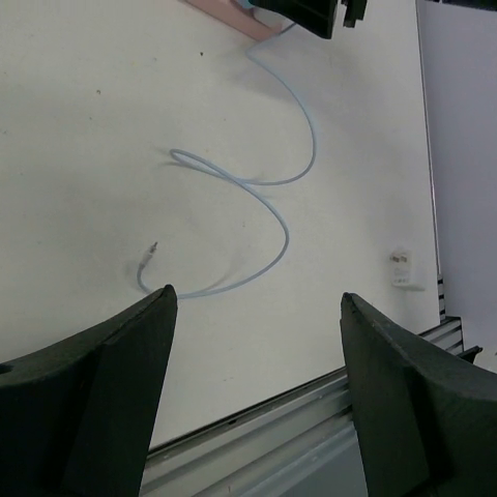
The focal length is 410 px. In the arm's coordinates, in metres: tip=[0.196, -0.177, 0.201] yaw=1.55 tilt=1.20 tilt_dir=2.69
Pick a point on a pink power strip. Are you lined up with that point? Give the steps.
Pink power strip: at (258, 31)
Where the gripper would land, going straight down: (63, 298)
Error right in the picture ≈ 0.161 m
Error up in the picture ≈ 0.277 m
Picture right, in the arm's axes = (cos(yaw), sin(yaw)) = (cos(1.55), sin(1.55)) = (0.021, 1.000)
Picture up, in the arm's axes = (-sin(yaw), cos(yaw)) = (-1.000, 0.021)
Move = error right * picture right + error up * picture up = 0.161 * (0.021, 1.000) + 0.277 * (-1.000, 0.021) = (-0.274, 0.167) m
Goal = tip + move = (0.196, -0.177) + (-0.274, 0.167) = (-0.078, -0.010) m
Length of the move = sqrt((-0.274)^2 + 0.167^2) = 0.321 m
Lined up (within 0.02 m)? 0.321 >= 0.02, so no
